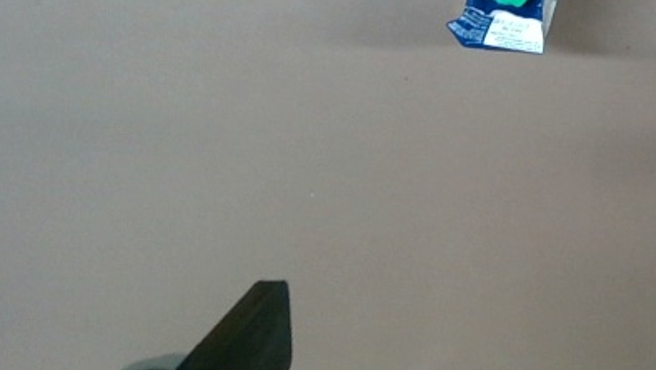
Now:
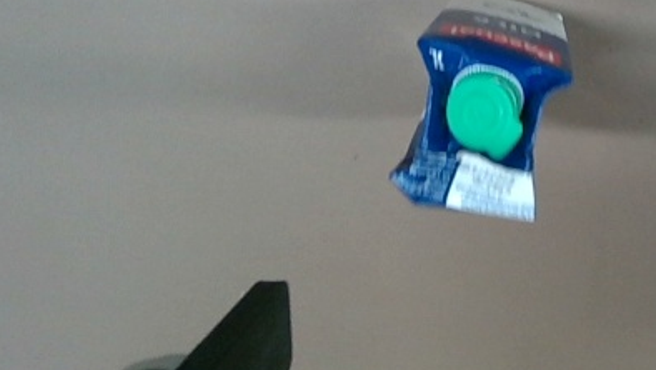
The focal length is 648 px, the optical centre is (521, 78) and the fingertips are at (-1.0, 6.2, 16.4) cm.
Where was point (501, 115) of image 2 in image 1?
out of view
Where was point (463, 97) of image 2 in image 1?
out of view
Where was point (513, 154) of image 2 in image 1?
[529, 2]
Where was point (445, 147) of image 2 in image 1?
[483, 8]
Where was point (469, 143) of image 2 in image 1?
[499, 0]
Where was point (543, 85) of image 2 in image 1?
out of view
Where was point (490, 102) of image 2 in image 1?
out of view
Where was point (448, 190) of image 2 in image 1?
[485, 35]
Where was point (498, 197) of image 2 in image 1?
[519, 37]
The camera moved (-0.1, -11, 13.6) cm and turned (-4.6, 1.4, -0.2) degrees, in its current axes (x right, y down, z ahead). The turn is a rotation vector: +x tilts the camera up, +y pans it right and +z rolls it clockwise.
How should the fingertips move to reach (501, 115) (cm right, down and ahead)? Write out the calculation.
Same point in image 1: out of view, so can't triangulate
Depth ≈ 26.7 cm
Right of the camera = (x - centre x) * depth / focal length = (501 - 521) * 26.7 / 648 = -0.8 cm
Down from the camera = (y - centre y) * depth / focal length = (115 - 78) * 26.7 / 648 = 1.5 cm
Offset = (right, down, depth) - fingertips = (-0.8, 1.5, 26.7) - (-1.0, 6.2, 16.4) = (0.2, -4.7, 10.3) cm
Would closing now pinch that exact spot? no
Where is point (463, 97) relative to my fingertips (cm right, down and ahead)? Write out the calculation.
Same point in image 1: out of view, so can't triangulate
Depth ≈ 27.0 cm
Right of the camera = (x - centre x) * depth / focal length = (463 - 521) * 27.0 / 648 = -2.4 cm
Down from the camera = (y - centre y) * depth / focal length = (97 - 78) * 27.0 / 648 = 0.8 cm
Offset = (right, down, depth) - fingertips = (-2.4, 0.8, 27.0) - (-1.0, 6.2, 16.4) = (-1.4, -5.4, 10.6) cm
Would closing now pinch that exact spot? no
